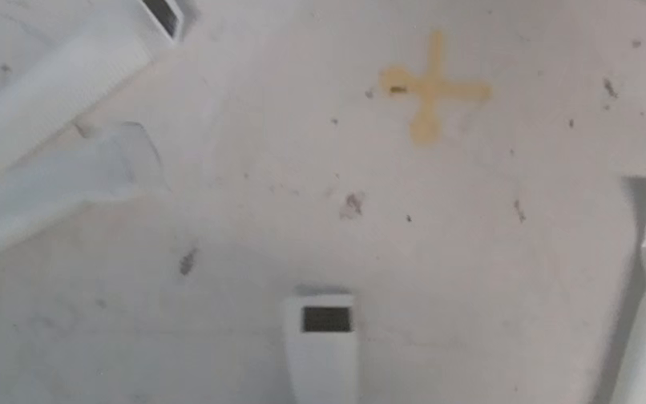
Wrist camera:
Say the depth of pixel (522, 59). I need it in cm. A rough figure will do. Just the number.
=> 13
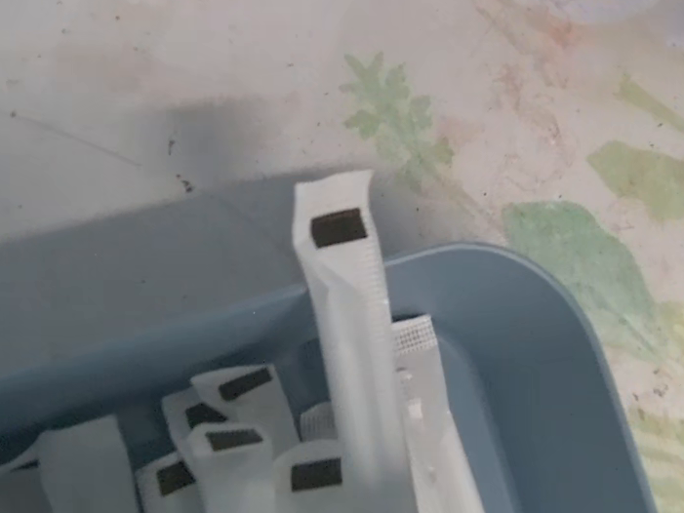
Say the depth of pixel (100, 257). I need it in cm. A rough figure will do. Just the number.
=> 14
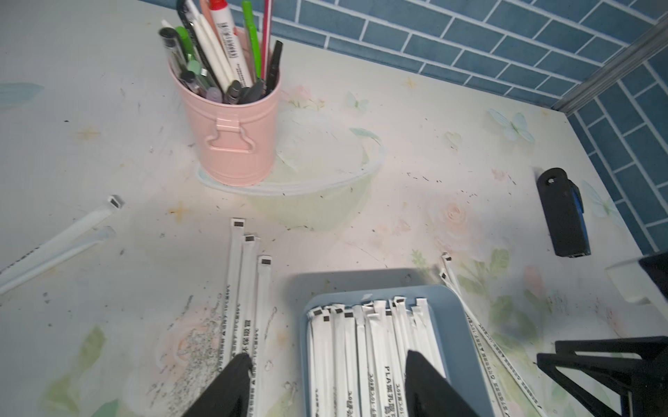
Say the depth of pixel (97, 240). I need it in cm. A rough figure will do. Just the number.
=> 23
